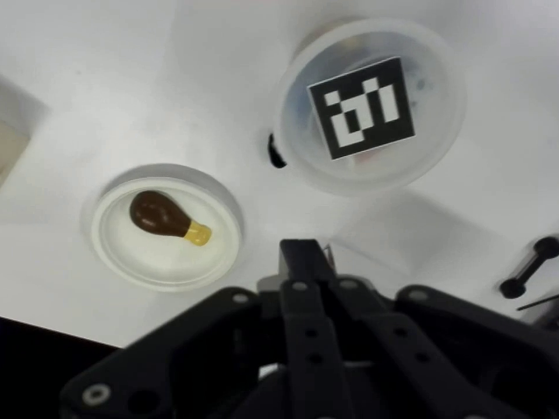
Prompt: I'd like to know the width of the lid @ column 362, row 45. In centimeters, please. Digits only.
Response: 11.8

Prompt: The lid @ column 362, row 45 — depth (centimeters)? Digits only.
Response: 24.9

